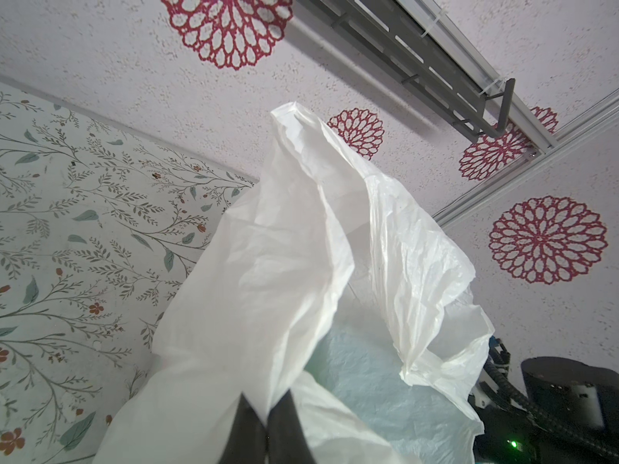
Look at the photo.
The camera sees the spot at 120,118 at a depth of 46 cm.
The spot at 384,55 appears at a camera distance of 40 cm.
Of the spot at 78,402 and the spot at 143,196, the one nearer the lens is the spot at 78,402.
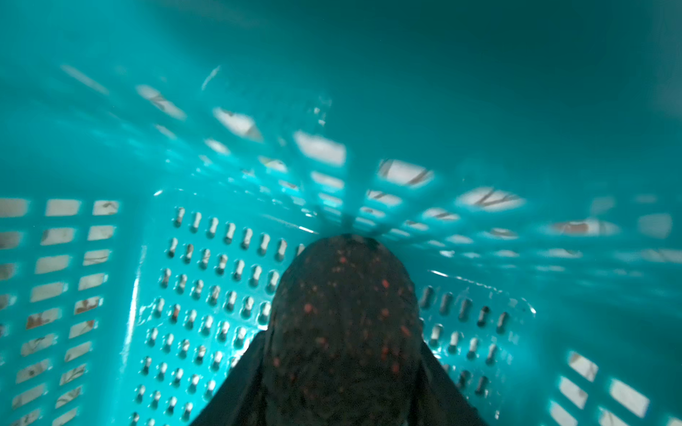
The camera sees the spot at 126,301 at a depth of 12 cm.
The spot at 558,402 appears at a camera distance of 10 cm.
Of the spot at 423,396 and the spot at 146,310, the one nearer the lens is the spot at 423,396.
